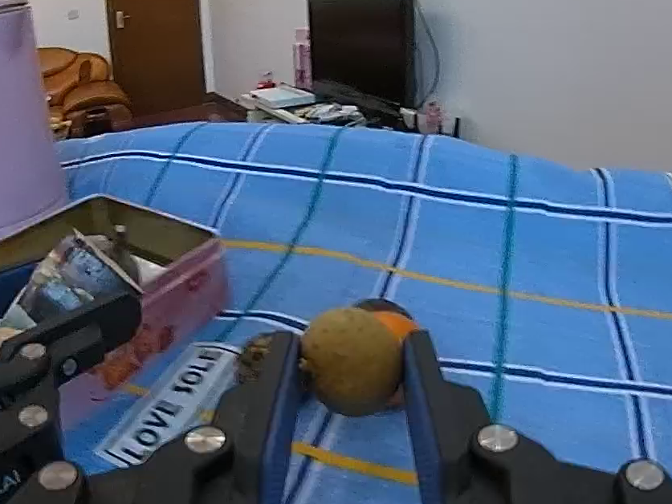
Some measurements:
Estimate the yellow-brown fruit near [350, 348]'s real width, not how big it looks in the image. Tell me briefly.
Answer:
Probably around 0.9 in.
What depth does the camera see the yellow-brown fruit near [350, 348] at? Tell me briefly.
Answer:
Close to 4.4 in.
